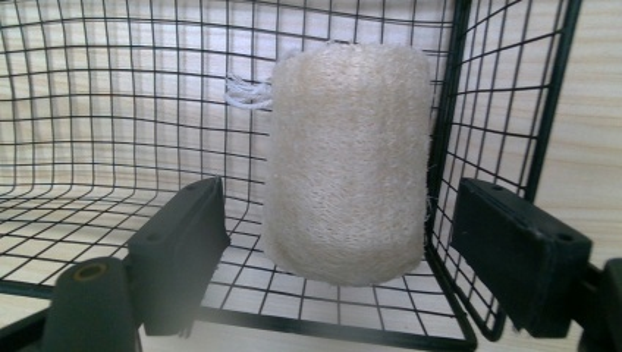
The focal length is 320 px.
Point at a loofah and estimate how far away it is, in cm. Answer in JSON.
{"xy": [344, 206], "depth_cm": 10.3}
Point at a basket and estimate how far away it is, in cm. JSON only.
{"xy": [122, 128], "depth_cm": 17.7}
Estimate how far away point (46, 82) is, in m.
0.18
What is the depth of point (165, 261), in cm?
6.4
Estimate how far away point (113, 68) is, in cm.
17.1
